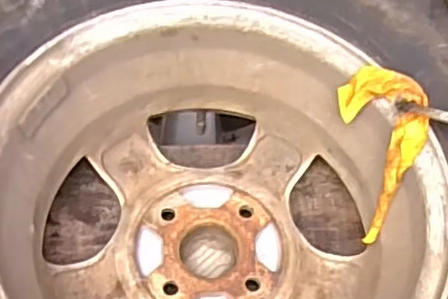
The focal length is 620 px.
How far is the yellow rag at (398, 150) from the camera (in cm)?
52.2
